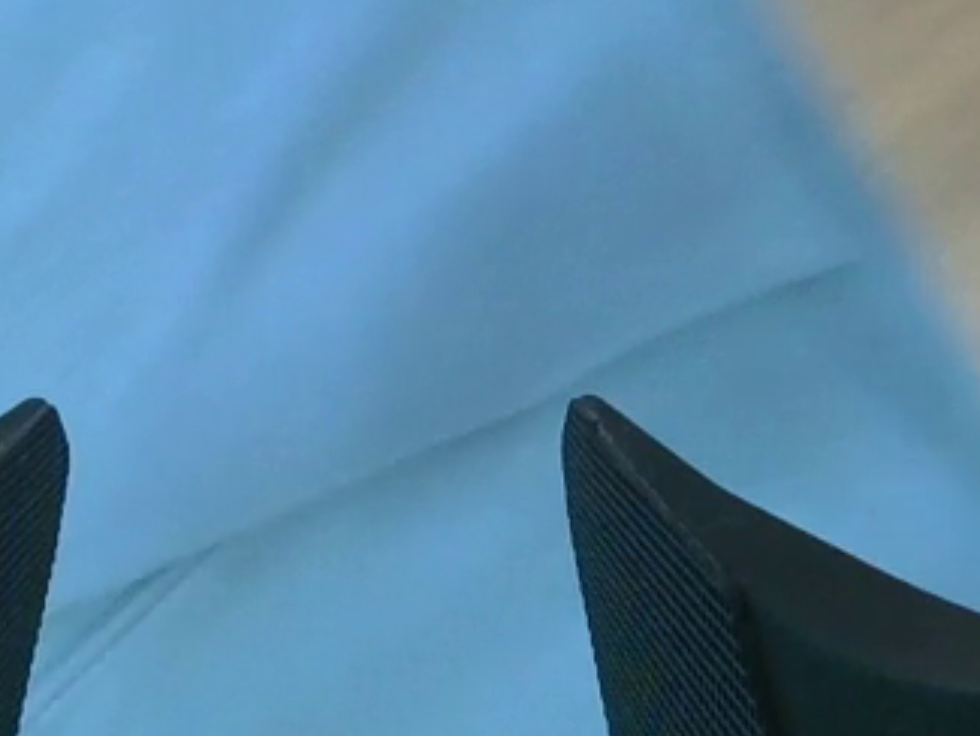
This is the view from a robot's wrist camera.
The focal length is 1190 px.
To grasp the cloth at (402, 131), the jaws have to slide right.
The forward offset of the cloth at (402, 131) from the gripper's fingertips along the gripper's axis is 99 mm.
